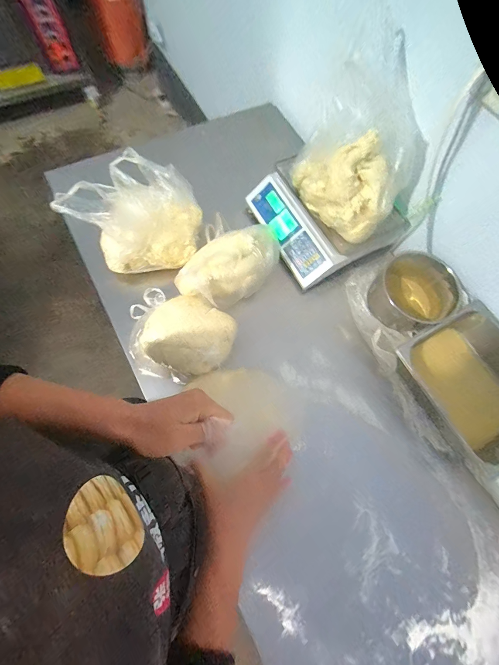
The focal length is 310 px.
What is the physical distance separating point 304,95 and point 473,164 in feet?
5.009

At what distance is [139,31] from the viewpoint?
6.296ft

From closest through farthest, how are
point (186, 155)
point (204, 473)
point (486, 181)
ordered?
point (204, 473)
point (486, 181)
point (186, 155)

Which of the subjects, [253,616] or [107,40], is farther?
[107,40]

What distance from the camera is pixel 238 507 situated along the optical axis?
0.471 meters

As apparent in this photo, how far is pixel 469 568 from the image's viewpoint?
652mm

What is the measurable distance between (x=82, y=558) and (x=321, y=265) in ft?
2.418

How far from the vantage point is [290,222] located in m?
0.846

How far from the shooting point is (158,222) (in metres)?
0.749

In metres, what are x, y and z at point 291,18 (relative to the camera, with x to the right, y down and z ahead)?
(0.217, -1.622, 1.578)

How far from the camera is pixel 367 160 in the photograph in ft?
2.210

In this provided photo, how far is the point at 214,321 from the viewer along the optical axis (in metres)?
0.698

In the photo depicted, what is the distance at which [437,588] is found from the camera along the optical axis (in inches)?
24.96

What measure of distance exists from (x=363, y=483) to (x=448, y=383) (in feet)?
1.240

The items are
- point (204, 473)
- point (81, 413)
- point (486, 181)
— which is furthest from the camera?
point (486, 181)

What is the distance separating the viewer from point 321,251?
80.5cm

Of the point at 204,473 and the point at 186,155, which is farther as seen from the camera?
the point at 186,155

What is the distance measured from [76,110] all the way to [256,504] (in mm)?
2688

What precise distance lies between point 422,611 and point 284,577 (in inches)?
11.25

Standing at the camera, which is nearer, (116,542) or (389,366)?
(116,542)

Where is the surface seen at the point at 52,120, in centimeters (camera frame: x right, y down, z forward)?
(-135.6, -146.1, 210.8)

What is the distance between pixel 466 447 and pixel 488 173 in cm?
62.5

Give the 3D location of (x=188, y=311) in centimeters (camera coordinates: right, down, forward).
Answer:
(-14.0, -4.9, 70.6)
